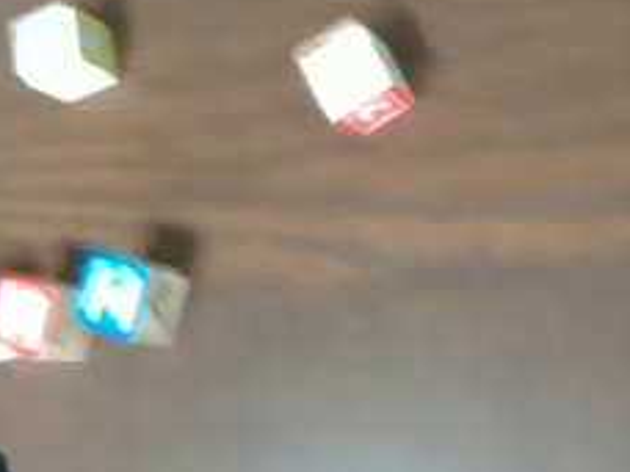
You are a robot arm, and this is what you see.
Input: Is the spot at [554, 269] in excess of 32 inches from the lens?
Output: No
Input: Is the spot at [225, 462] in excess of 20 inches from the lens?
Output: No
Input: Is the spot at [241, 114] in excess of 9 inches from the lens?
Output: Yes
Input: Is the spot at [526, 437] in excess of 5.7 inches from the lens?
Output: Yes
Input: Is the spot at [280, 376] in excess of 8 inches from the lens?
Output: Yes
